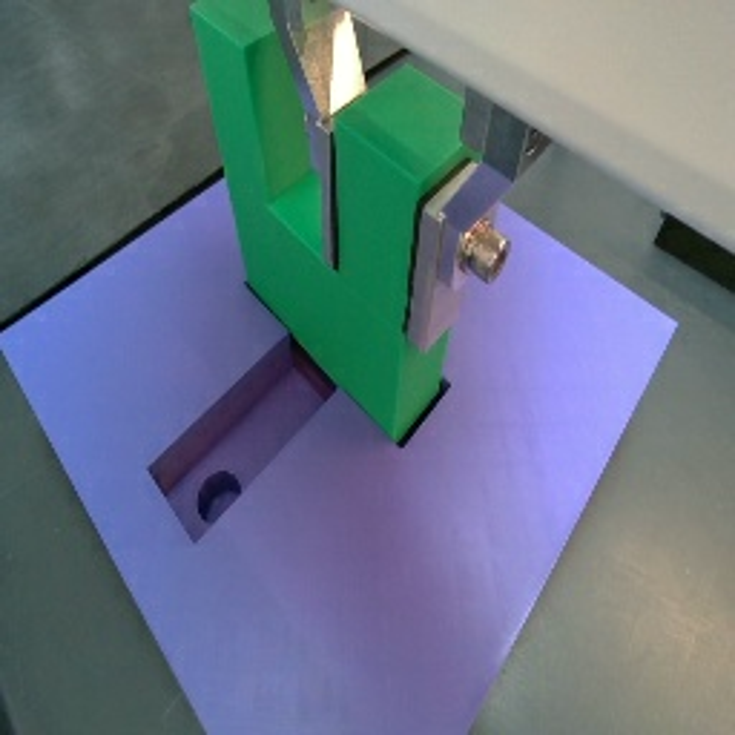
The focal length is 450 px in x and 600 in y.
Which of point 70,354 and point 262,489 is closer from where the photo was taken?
point 262,489

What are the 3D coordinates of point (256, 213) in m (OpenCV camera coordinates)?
(-0.041, -0.048, 0.182)

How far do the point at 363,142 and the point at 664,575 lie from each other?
208 mm

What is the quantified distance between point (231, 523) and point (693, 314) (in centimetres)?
30.0

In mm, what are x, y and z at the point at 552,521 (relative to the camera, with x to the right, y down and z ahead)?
(73, 42, 168)

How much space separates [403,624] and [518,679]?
0.075 m

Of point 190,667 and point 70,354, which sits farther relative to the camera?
point 70,354

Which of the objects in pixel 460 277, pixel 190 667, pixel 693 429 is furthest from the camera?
pixel 693 429

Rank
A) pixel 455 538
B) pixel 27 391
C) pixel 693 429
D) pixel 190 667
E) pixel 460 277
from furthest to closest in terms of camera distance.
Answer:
pixel 693 429
pixel 27 391
pixel 455 538
pixel 190 667
pixel 460 277

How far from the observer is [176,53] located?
1.088 feet

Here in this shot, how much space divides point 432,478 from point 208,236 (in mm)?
154

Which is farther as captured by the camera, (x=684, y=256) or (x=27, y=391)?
(x=684, y=256)

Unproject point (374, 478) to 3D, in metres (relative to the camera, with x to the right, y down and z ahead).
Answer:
(0.006, 0.032, 0.177)

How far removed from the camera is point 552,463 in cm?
17.9

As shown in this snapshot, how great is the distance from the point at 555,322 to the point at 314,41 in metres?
0.150

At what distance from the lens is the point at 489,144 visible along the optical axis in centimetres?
9.8

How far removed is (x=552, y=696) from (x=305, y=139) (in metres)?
0.199

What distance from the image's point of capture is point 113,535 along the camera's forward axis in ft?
0.542

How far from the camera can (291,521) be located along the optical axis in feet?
0.552

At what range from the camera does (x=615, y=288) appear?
0.736 ft

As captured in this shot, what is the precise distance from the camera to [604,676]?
19.1 cm

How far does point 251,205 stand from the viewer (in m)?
0.182

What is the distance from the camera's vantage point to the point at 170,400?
19.4 cm
